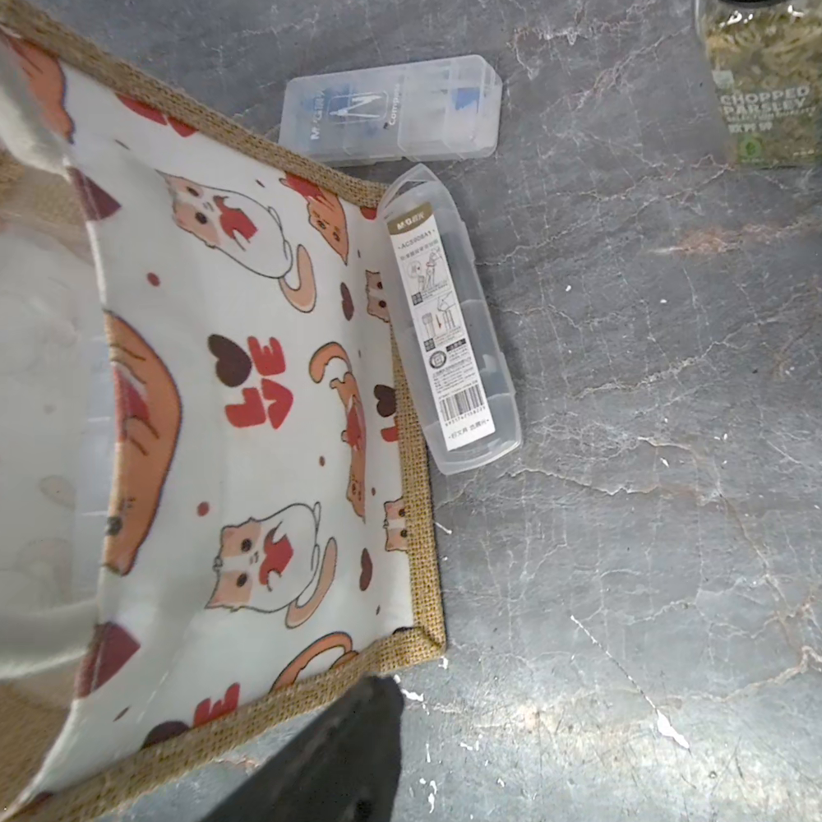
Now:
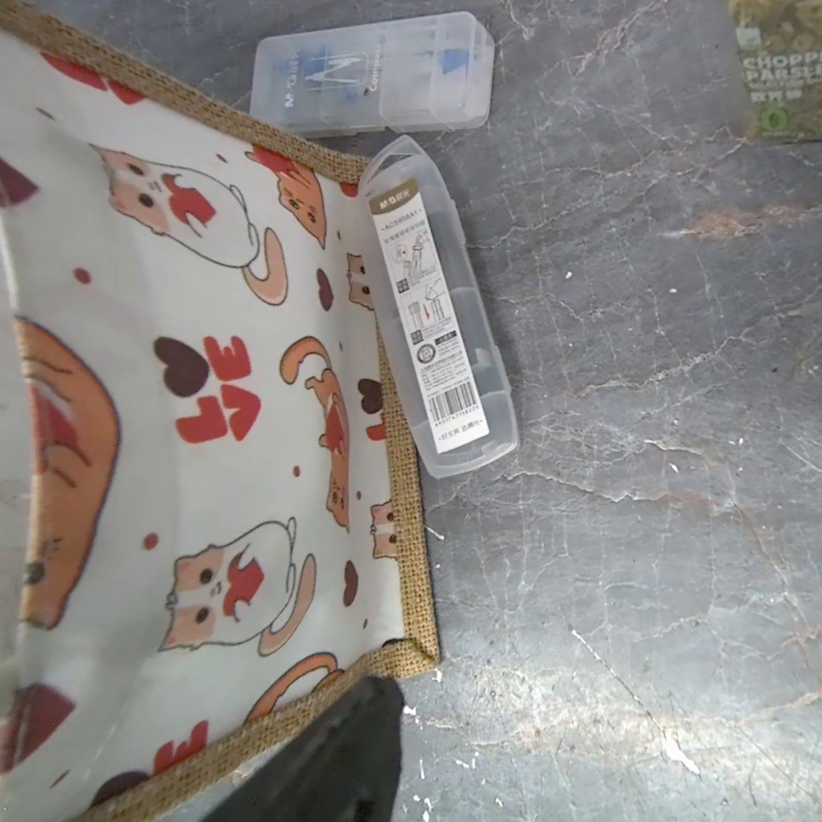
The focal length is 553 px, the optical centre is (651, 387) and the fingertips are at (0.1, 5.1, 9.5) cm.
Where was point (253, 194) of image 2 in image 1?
[287, 215]
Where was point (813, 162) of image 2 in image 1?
[787, 185]
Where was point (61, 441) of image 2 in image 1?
[137, 415]
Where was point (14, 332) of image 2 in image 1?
[92, 328]
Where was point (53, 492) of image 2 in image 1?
[130, 458]
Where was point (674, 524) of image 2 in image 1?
[665, 514]
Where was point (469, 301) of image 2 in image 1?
[477, 311]
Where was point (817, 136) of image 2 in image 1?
[790, 163]
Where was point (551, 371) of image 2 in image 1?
[552, 376]
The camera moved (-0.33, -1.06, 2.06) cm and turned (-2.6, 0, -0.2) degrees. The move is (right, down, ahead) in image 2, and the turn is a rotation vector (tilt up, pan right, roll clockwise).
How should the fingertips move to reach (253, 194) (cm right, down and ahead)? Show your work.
Match in image 1: (287, 215)
Lens distortion: small
Corrected for the turn = (287, 215) rotated by (2.6, 0, 0.2) degrees = (282, 186)
Shift in x = 282 − 253 = 29 px
Pixels from centre = 282 − 651 = -369 px
Depth = (focal length × move right − pixels from centre × move ahead) / shift = (553 × (-0.33) − (-369) × 2.06) / 29 = (-182.49 − (-760.14)) / 29 = 577.65 / 29 = 19.9 cm
Right of the camera ≈ -14.3 cm
Down from the camera ≈ -6.5 cm
Offset = (right, down, depth) − fingertips = (-14.3, -6.5, 19.9) − (0.1, 5.1, 9.5) = (-14.4, -11.6, 10.4) cm
Between the fingers? no
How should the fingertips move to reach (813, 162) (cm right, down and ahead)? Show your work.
Match in image 1: (787, 185)
Lens distortion: small
Corrected for the turn = (787, 185) rotated by (2.6, 0, 0.2) degrees = (790, 157)
Shift in x = 790 − 813 = -23 px
Pixels from centre = 790 − 651 = 139 px
Depth = (focal length × move right − pixels from centre × move ahead) / shift = (553 × (-0.33) − 139 × 2.06) / (-23) = (-182.49 − 286.34) / (-23) = -468.83 / (-23) = 20.4 cm
Right of the camera ≈ 6.0 cm
Down from the camera ≈ -7.7 cm
Offset = (right, down, depth) − fingertips = (6.0, -7.7, 20.4) − (0.1, 5.1, 9.5) = (5.9, -12.8, 10.9) cm
Between the fingers? no
